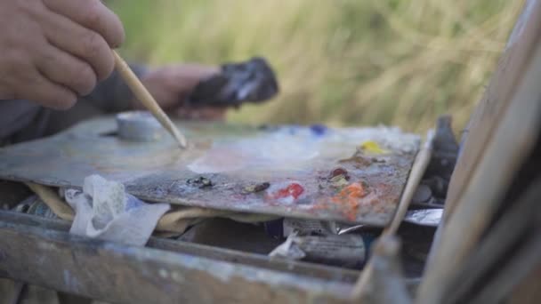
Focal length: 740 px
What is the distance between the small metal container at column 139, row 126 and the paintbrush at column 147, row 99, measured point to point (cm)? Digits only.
9.5

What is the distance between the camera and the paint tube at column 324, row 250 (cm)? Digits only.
64.5

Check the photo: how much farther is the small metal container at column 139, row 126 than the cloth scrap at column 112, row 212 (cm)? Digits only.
24.9

